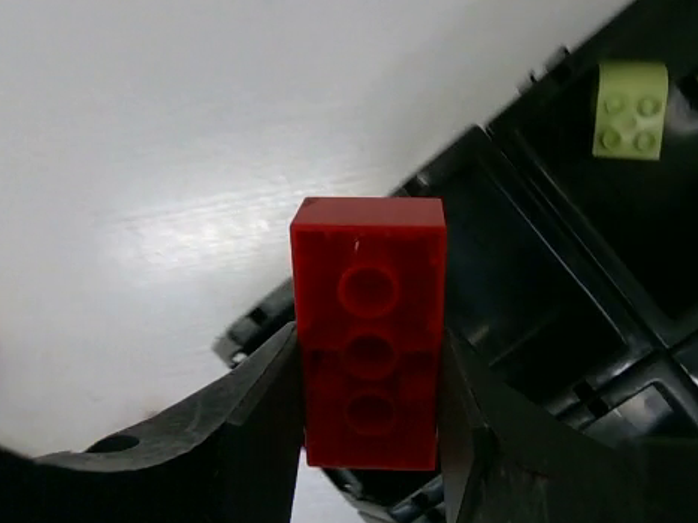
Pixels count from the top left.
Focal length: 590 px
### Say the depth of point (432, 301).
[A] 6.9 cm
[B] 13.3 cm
B

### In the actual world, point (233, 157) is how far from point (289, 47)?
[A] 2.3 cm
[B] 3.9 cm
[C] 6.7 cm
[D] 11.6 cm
C

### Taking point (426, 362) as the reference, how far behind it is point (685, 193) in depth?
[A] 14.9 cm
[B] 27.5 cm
A

